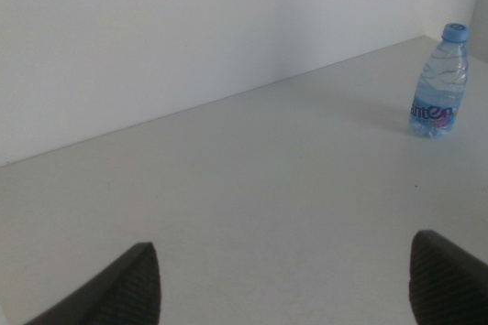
Please estimate the real-world length of the bottle at column 443, row 76, taking its longest visible dimension.
16.5 cm
How far away from the viewer does the bottle at column 443, row 76 sit?
56.6 cm
